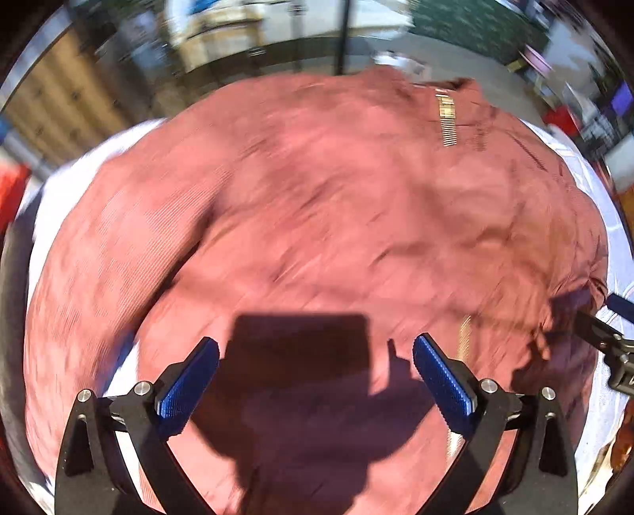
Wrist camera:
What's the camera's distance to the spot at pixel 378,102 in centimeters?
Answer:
Approximately 21.2cm.
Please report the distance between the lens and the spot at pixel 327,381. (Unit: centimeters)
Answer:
That's 14.1cm.
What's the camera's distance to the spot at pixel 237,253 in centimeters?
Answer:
That's 17.6cm.
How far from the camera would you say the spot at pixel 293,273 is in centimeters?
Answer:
It's about 17.3cm away.
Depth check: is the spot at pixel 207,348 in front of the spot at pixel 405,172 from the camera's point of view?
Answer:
yep
